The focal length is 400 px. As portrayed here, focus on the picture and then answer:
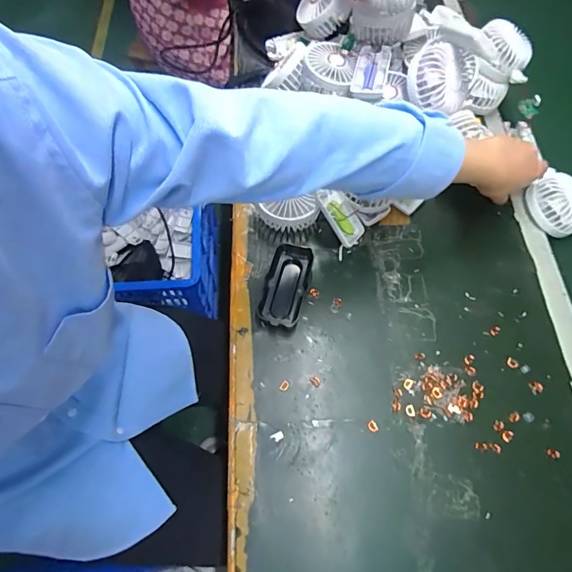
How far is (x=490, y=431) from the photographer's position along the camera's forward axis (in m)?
0.44

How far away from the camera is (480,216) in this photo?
0.56 meters

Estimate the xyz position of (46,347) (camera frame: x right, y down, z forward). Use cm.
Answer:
(-18.6, 4.7, 30.8)

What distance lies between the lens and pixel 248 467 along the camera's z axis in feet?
1.41

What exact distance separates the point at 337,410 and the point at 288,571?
162mm

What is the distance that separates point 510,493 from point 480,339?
168mm

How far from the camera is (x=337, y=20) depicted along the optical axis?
0.59 m

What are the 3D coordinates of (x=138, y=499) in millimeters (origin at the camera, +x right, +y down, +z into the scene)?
(-180, 261, 484)

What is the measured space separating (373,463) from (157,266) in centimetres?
79.7

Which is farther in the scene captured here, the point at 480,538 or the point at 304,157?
the point at 480,538

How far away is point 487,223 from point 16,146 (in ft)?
1.79

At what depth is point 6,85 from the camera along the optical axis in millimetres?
197

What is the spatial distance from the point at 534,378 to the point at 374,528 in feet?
0.83

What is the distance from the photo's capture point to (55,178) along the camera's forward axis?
22.9 cm

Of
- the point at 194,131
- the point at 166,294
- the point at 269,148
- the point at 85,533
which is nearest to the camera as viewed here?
the point at 194,131

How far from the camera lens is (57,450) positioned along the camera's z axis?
477mm

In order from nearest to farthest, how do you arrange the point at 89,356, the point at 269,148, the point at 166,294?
1. the point at 269,148
2. the point at 89,356
3. the point at 166,294

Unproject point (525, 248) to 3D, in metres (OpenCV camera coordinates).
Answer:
(0.324, -0.050, 0.537)

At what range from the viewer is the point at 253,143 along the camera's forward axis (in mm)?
296

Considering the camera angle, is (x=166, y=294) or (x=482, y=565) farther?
(x=166, y=294)

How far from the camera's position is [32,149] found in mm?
213

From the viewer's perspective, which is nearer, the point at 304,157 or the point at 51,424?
the point at 304,157

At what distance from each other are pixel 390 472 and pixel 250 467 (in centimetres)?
15.1
